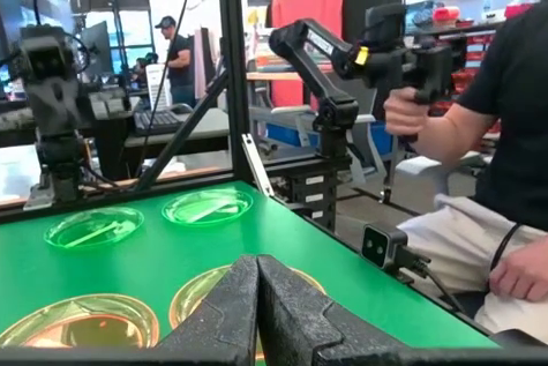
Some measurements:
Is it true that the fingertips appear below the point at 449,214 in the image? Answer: Yes.
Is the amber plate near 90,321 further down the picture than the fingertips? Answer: Yes.
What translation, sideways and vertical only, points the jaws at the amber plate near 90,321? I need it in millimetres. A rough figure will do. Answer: For the TCP to aim directly at the amber plate near 90,321, the required in-plane correction is 145 mm left and 178 mm down.
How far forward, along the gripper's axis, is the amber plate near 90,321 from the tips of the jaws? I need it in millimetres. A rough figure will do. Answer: The axial distance from the jaws to the amber plate near 90,321 is 220 mm.
